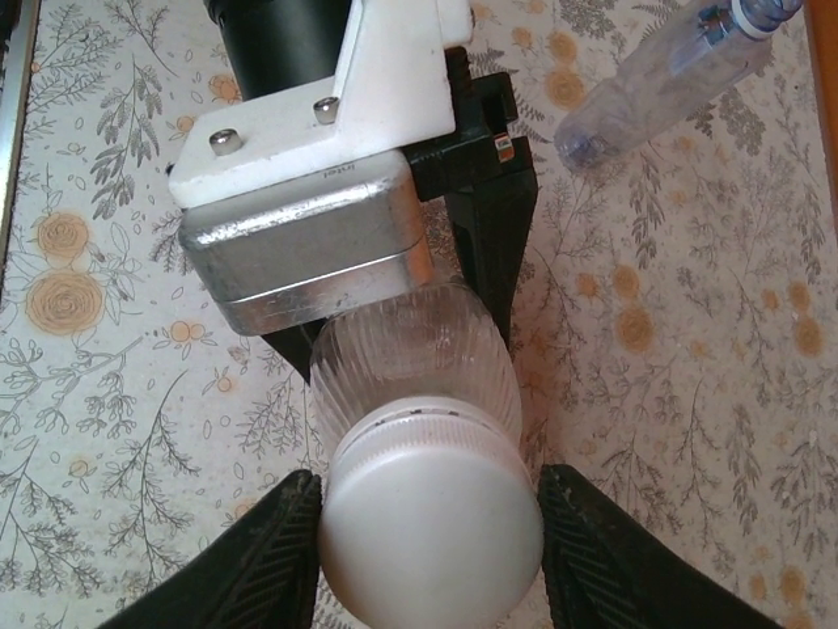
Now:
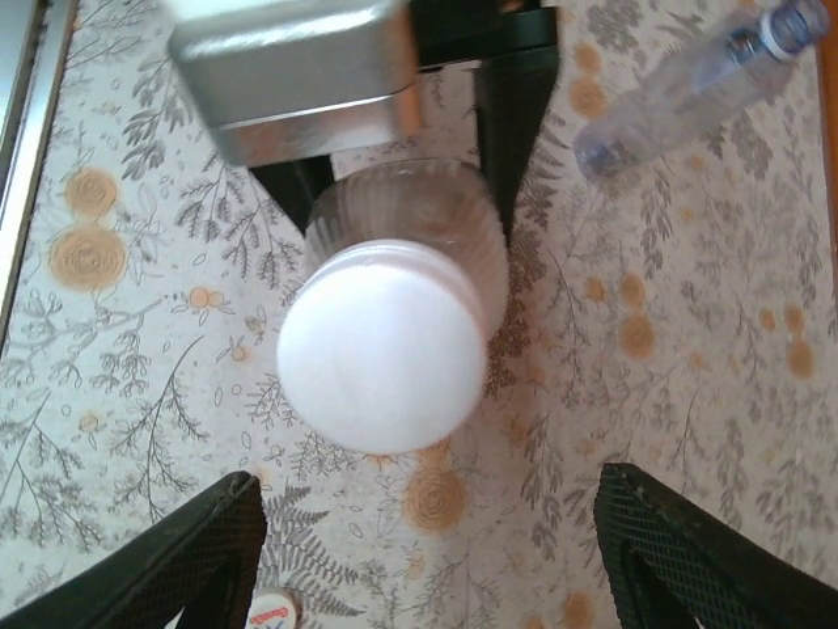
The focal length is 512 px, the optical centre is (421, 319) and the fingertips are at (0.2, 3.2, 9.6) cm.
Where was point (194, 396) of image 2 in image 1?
[183, 431]
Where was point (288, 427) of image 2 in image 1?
[280, 454]
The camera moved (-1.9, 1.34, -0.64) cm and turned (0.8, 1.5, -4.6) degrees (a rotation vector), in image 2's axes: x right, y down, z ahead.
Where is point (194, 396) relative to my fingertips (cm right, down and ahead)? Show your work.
Same point in image 1: (183, 431)
Lens distortion: small
Corrected for the turn = (183, 431) rotated by (-0.8, -1.5, 4.6) degrees = (157, 420)
Parallax in x = 157 − 194 = -37 px
Pixels from centre = 157 − 421 = -264 px
Depth = (focal length × move right − pixels from centre × move ahead) ÷ parallax = (512 × (-1.9) − (-264) × (-0.64)) ÷ (-37) = (-972.8 − 168.96) ÷ (-37) = -1141.76 ÷ (-37) = 30.9 cm
Right of the camera = (x − centre x) × depth ÷ focal length = (194 − 421) × 30.9 ÷ 512 = -13.7 cm
Down from the camera = (y − centre y) × depth ÷ focal length = (396 − 319) × 30.9 ÷ 512 = 4.6 cm
Offset = (right, down, depth) − fingertips = (-13.7, 4.6, 30.9) − (0.2, 3.2, 9.6) = (-13.9, 1.4, 21.3) cm
Between the fingers? no
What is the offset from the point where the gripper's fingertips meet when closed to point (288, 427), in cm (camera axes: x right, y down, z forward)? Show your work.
Same point in image 1: (280, 454)
Lens distortion: small
Corrected for the turn = (280, 454) rotated by (-0.8, -1.5, 4.6) degrees = (254, 450)
Parallax in x = 254 − 288 = -34 px
Pixels from centre = 254 − 421 = -167 px
Depth = (focal length × move right − pixels from centre × move ahead) ÷ parallax = (512 × (-1.9) − (-167) × (-0.64)) ÷ (-34) = (-972.8 − 106.88) ÷ (-34) = -1079.68 ÷ (-34) = 31.8 cm
Right of the camera = (x − centre x) × depth ÷ focal length = (288 − 421) × 31.8 ÷ 512 = -8.3 cm
Down from the camera = (y − centre y) × depth ÷ focal length = (427 − 319) × 31.8 ÷ 512 = 6.7 cm
Offset = (right, down, depth) − fingertips = (-8.3, 6.7, 31.8) − (0.2, 3.2, 9.6) = (-8.5, 3.5, 22.2) cm
Between the fingers? no
